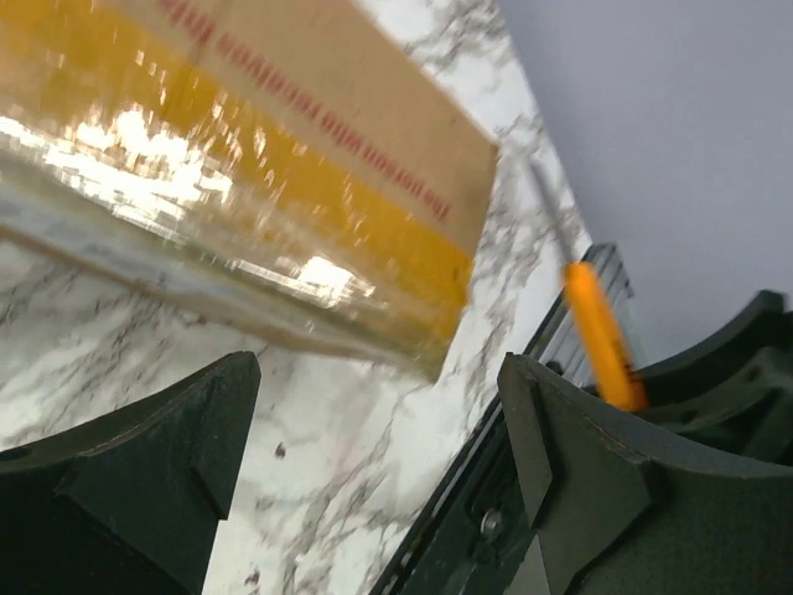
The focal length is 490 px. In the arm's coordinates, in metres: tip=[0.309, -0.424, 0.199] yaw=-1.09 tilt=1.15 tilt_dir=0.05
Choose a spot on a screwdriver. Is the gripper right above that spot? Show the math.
Screwdriver: at (621, 389)
Where the gripper would land: (182, 360)
Error right in the image ≈ 0.144 m
Error up in the image ≈ -0.014 m
Image right, in the arm's axes = (cos(yaw), sin(yaw)) = (cos(-1.09), sin(-1.09)) = (0.462, -0.887)
Image up, in the arm's axes = (-sin(yaw), cos(yaw)) = (0.887, 0.462)
Move = error right × image right + error up × image up = 0.144 × (0.462, -0.887) + (-0.014) × (0.887, 0.462) = (0.054, -0.134) m
Target = tip + move = (0.309, -0.424) + (0.054, -0.134) = (0.363, -0.558) m
Distance to move = √(0.054² + (-0.134)²) = 0.144 m
Lined up (within 0.02 m)? 0.144 ≥ 0.02, so no
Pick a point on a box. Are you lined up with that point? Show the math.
Box: at (249, 160)
Where the gripper would land: (182, 360)
Error right in the image ≈ -0.028 m (measured parallel to the ground, though from here the point appears right of the landing spot)
Error up in the image ≈ 0.068 m
Image right, in the arm's axes = (cos(yaw), sin(yaw)) = (cos(-1.09), sin(-1.09)) = (0.462, -0.887)
Image up, in the arm's axes = (-sin(yaw), cos(yaw)) = (0.887, 0.462)
Move = error right × image right + error up × image up = -0.028 × (0.462, -0.887) + 0.068 × (0.887, 0.462) = (0.047, 0.056) m
Target = tip + move = (0.309, -0.424) + (0.047, 0.056) = (0.356, -0.368) m
Distance to move = √(0.047² + 0.056²) = 0.073 m
Lined up (within 0.02 m)? 0.073 ≥ 0.02, so no
